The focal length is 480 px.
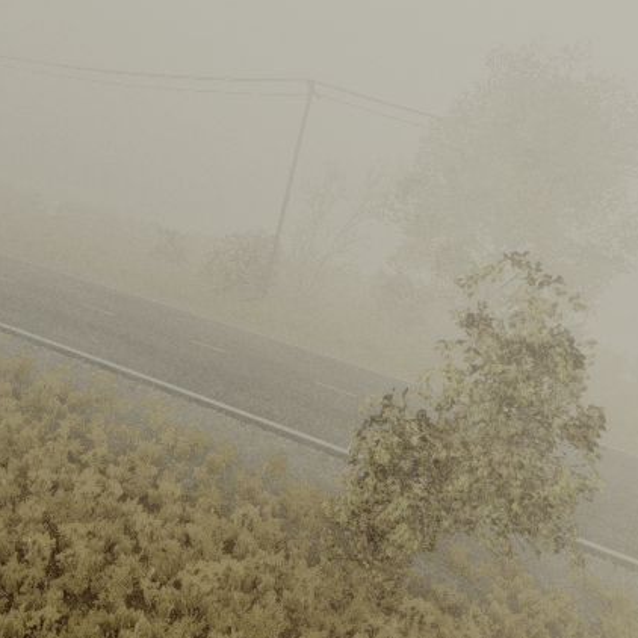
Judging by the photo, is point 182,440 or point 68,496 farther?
point 182,440

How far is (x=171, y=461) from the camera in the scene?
11.2 metres

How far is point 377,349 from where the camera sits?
24000 mm

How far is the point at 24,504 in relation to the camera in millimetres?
9008

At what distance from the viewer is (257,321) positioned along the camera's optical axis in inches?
915

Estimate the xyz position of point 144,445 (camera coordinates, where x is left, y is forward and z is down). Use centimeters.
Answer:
(393, 1075, 279)

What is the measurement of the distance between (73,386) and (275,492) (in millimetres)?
6584

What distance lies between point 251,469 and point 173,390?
3994 millimetres

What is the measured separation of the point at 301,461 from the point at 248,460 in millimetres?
1401

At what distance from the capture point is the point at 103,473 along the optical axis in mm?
10420

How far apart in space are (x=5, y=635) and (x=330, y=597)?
4.97 metres

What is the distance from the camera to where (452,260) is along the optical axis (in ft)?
75.5

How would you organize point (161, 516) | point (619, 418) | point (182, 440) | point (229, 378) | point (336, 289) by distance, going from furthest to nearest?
point (336, 289) > point (619, 418) > point (229, 378) > point (182, 440) > point (161, 516)

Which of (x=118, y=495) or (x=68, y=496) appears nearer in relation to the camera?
(x=68, y=496)

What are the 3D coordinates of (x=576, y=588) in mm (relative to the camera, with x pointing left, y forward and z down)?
(-5219, 10733, 5479)

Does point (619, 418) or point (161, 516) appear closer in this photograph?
point (161, 516)

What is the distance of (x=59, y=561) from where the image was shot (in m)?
8.12

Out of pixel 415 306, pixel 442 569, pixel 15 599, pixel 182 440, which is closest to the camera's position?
pixel 15 599

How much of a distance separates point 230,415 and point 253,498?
11.4 feet
